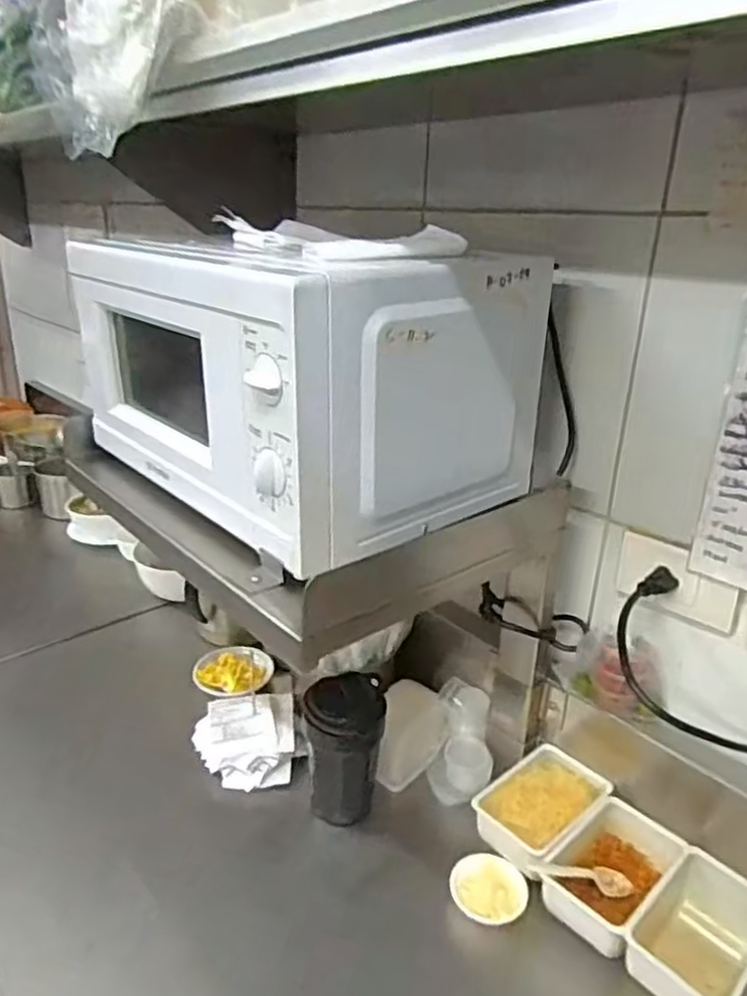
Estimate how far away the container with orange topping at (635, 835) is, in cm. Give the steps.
Edge pixels: (647, 817), (573, 932)
Real size ≈ 13.3 cm
Apparent size = √((647 - 573)² + (932 - 817)²) = 137 px
Focal length ≈ 700 px
Distance from the camera = focal length · real size / apparent size = 700 · 13.3 / 137 = 68.0 cm
